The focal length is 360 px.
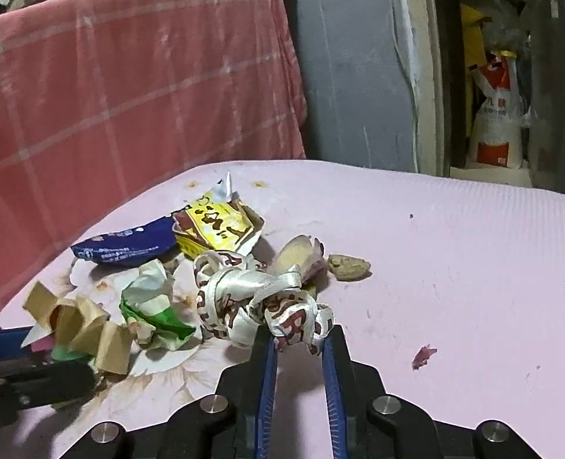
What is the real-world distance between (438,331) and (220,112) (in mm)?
428

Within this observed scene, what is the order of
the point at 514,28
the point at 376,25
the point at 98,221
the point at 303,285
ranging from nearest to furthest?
the point at 303,285 < the point at 98,221 < the point at 376,25 < the point at 514,28

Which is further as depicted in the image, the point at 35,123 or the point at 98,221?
the point at 98,221

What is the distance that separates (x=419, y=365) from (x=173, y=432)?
106mm

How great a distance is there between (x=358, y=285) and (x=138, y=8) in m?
0.382

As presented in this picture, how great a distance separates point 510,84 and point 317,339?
1.547 m

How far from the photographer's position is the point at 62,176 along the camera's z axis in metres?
0.310

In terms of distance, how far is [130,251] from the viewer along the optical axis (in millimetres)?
235

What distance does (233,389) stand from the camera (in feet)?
0.278

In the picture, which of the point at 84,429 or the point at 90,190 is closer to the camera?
the point at 84,429

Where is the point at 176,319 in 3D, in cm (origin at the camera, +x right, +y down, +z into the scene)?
(-4.9, 4.1, 15.7)

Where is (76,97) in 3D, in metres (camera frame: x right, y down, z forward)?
(-0.209, -0.136, 0.300)

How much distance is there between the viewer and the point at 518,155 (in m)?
1.283

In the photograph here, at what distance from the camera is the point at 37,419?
13.2 cm

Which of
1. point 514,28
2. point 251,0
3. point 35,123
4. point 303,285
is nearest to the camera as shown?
point 303,285

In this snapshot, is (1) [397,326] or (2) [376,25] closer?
(1) [397,326]

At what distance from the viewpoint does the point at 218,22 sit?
1.437ft

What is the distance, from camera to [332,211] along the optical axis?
0.264 m

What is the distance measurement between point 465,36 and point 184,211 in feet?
4.805

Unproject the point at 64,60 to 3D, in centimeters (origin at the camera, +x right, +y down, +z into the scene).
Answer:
(-21.6, -16.9, 27.5)

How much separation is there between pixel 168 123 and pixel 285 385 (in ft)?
1.217

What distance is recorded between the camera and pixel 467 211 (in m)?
0.228

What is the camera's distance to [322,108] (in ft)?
2.325
